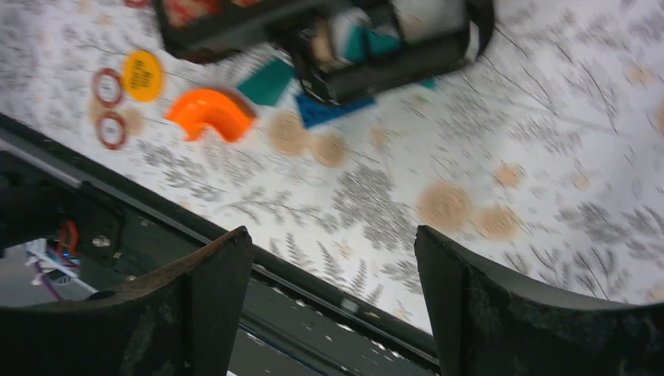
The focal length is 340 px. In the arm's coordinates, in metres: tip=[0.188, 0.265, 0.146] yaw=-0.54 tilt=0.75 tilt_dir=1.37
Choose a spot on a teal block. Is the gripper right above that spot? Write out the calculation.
Teal block: at (264, 86)
Going straight down, the gripper lands at: (386, 184)
Gap right in the picture ≈ -0.097 m
Gap up in the picture ≈ 0.080 m
Picture right, in the arm's axes = (cos(yaw), sin(yaw)) = (cos(-0.54), sin(-0.54)) = (0.858, -0.514)
Picture up, in the arm's axes = (-sin(yaw), cos(yaw)) = (0.514, 0.858)
Move = gap right × picture right + gap up × picture up = -0.097 × (0.858, -0.514) + 0.080 × (0.514, 0.858) = (-0.042, 0.118) m
Target = tip + move = (0.188, 0.265) + (-0.042, 0.118) = (0.146, 0.383) m
Distance to move = √((-0.042)² + 0.118²) = 0.125 m
Lined up (within 0.02 m)? 0.125 ≥ 0.02, so no
